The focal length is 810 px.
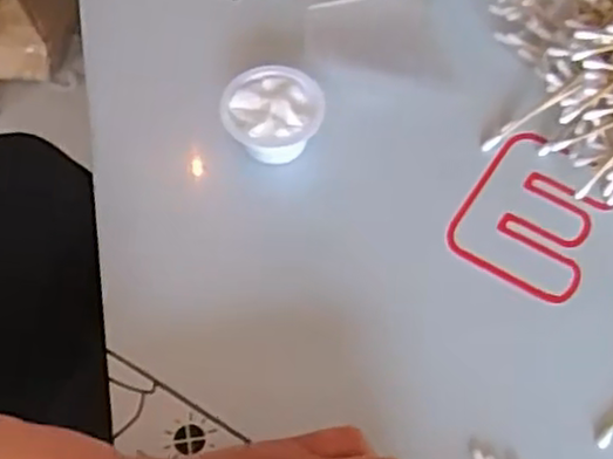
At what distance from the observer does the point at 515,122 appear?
1.478 feet

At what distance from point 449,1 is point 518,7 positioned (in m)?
0.044

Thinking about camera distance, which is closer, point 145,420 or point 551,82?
point 145,420

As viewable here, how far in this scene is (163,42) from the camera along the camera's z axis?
0.505 m

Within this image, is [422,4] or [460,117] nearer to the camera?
[460,117]

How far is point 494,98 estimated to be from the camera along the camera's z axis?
1.507ft

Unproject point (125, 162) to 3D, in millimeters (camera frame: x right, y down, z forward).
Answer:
(-103, -38, 467)

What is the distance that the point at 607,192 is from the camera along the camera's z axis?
42.2cm

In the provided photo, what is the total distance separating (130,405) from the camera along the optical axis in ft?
1.232

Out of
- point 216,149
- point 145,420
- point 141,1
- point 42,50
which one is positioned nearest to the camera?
point 145,420

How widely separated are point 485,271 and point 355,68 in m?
0.146

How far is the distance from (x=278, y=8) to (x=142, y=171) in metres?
0.135

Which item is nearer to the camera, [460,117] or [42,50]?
[460,117]

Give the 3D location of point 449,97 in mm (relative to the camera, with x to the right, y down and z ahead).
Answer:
(80, -74, 456)

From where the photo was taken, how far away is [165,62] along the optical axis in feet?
1.639

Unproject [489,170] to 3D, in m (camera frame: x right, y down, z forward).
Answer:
(0.099, -0.032, 0.442)

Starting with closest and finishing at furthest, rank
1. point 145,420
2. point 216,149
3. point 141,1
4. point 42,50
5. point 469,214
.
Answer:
point 145,420 → point 469,214 → point 216,149 → point 141,1 → point 42,50

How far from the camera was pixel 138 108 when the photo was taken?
0.485 m

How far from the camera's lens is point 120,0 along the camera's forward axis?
1.724 feet

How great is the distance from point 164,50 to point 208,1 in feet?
0.143

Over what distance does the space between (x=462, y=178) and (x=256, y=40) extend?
155 mm

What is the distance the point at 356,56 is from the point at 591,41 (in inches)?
5.26

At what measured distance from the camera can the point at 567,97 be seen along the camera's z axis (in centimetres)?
43.7
